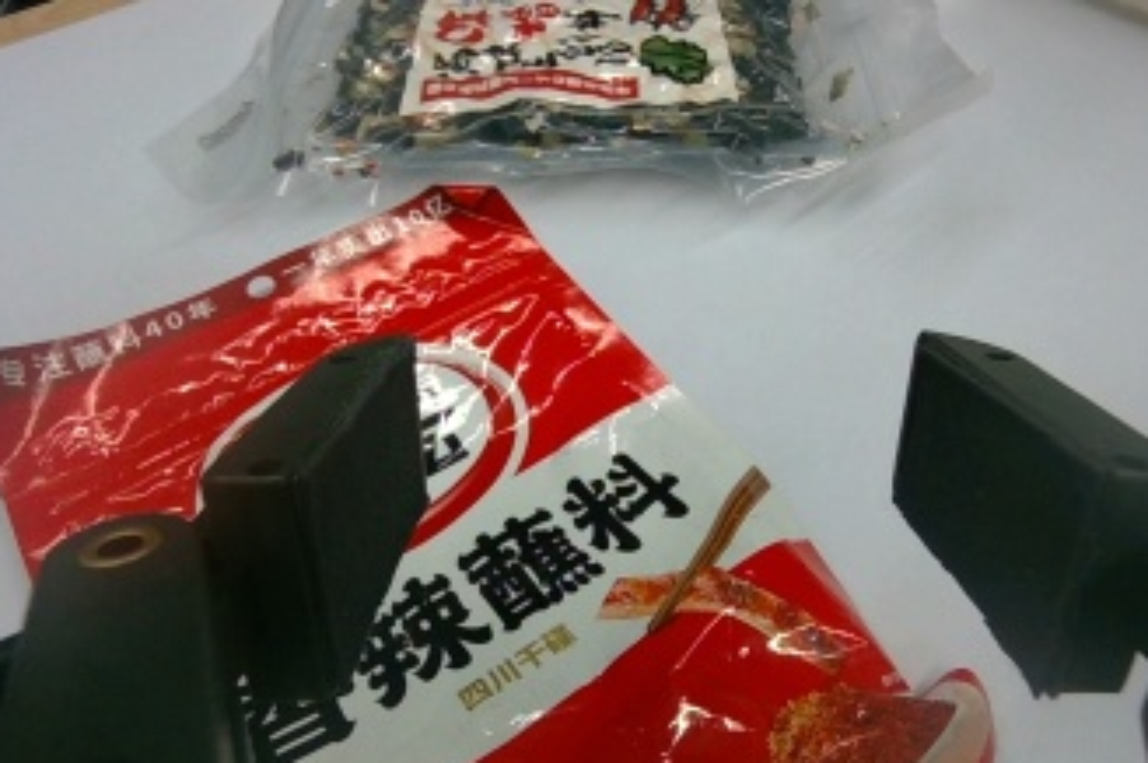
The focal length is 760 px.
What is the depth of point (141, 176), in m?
0.27
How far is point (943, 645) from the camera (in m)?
0.17
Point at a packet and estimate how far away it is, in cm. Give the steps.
Position in the image: (736, 96)
Edges: (214, 100), (960, 95)
Size in the image = √((960 - 214)² + (100 - 95)²) = 746 px
True size ≈ 26.9 cm
Distance from the camera = focal length × true size / size in the image = 760 × 26.9 / 746 = 27.4 cm
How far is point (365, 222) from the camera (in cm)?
23.5
